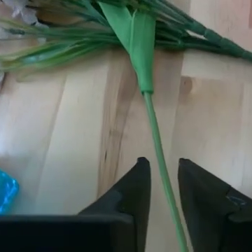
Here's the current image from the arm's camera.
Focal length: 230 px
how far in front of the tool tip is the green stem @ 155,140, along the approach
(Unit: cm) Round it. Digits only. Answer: 4
